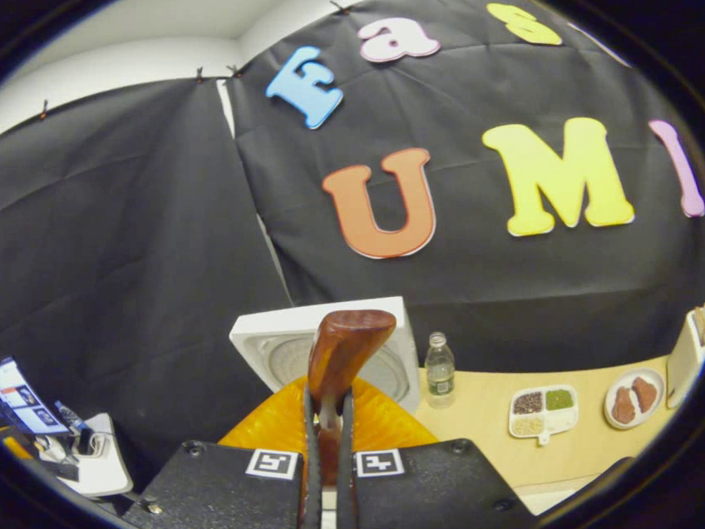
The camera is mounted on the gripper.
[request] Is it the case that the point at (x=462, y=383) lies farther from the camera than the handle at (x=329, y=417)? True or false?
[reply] True
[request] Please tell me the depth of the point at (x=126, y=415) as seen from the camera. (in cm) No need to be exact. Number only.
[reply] 55
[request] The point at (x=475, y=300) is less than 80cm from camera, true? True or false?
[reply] True
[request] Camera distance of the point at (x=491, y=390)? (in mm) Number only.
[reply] 521
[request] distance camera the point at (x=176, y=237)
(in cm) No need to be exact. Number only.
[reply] 84
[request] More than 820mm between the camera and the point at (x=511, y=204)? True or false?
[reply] False
